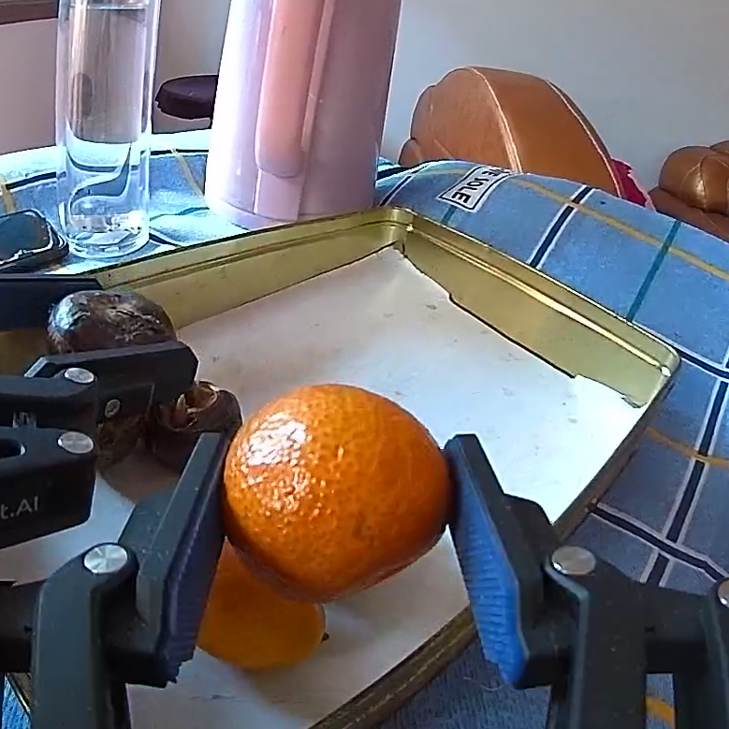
1. Is the large orange seen at (335, 482) more than 8.6 cm wide, edge to edge?
No
